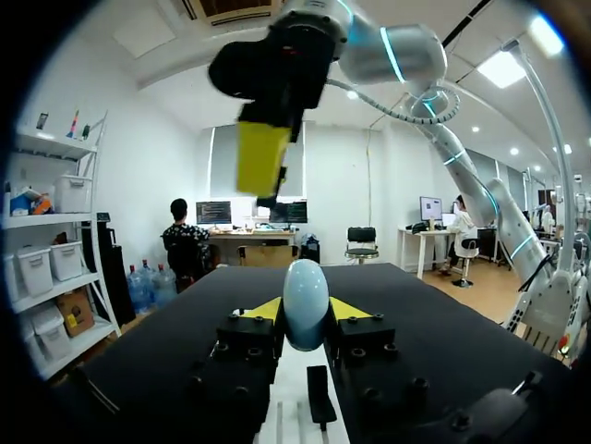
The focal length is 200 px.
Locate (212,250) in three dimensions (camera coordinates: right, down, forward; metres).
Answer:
(-1.140, 0.302, 2.214)

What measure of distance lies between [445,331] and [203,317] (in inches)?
17.75

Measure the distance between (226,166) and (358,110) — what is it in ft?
7.23

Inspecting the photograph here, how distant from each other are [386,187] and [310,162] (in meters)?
1.27

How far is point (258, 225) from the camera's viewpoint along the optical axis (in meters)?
2.73

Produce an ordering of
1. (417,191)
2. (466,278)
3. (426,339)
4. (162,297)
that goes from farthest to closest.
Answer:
(417,191) → (466,278) → (162,297) → (426,339)

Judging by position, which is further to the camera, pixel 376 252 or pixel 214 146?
pixel 214 146

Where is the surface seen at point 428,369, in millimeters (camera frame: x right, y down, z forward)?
(162, 187, 162)

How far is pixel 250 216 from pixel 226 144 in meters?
1.29

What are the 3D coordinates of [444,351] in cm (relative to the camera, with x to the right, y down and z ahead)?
(20.8, 18.6, 18.7)

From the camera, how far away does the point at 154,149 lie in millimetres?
1790

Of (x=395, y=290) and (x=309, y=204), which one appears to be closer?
(x=395, y=290)

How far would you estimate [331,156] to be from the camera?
288.6cm

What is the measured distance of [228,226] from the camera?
104.25 inches

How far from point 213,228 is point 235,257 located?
1.805ft

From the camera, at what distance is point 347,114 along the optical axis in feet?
8.30

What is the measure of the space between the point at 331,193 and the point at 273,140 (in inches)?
112.60

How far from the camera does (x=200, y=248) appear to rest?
1955mm

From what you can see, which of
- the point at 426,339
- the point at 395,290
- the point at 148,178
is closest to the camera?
the point at 426,339

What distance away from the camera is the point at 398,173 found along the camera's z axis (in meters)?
2.66

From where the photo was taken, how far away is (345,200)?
2.90m

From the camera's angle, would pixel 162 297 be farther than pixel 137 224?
No

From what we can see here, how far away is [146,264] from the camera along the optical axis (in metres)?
1.52
